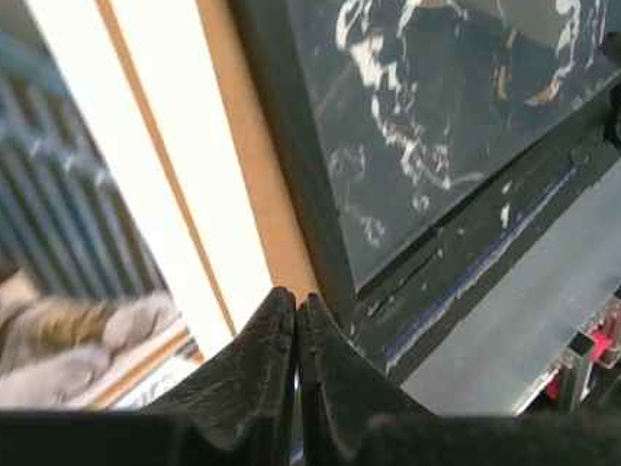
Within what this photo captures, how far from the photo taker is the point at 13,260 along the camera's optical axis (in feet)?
0.684

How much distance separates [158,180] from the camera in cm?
23.1

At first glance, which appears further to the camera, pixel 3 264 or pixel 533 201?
pixel 533 201

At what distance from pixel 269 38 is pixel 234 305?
0.135 meters

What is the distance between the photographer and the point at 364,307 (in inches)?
15.81

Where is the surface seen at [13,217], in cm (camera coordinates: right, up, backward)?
(-9.5, 0.5, -19.9)

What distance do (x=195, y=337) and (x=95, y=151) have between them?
12.0cm

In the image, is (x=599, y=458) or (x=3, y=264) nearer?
(x=599, y=458)

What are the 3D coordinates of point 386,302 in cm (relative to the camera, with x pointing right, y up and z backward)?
(5.0, -4.6, -41.7)

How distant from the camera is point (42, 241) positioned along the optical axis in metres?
0.212

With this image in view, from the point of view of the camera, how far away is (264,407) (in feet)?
0.261

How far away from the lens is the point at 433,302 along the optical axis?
47.0 cm

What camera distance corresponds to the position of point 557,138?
0.466 m

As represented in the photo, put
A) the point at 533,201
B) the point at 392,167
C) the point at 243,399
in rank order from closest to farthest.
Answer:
the point at 243,399
the point at 392,167
the point at 533,201

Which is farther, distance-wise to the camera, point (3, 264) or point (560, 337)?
point (560, 337)

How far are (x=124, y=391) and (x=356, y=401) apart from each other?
0.227 metres

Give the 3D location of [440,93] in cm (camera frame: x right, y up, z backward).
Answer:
(6.8, 7.3, -32.9)

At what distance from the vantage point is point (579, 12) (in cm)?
38.4

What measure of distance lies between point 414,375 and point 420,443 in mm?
512

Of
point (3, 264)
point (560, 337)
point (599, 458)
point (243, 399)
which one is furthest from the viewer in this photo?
point (560, 337)

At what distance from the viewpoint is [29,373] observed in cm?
24.0
